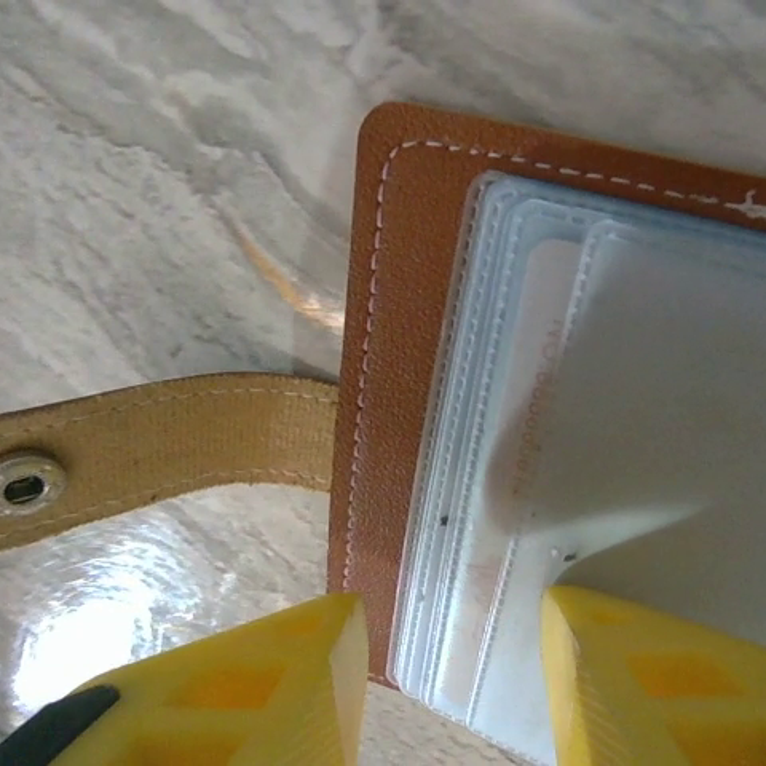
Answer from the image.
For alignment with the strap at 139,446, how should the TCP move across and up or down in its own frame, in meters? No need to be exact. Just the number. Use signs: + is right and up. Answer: -0.05, 0.02
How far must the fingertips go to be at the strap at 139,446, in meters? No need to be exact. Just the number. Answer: 0.05
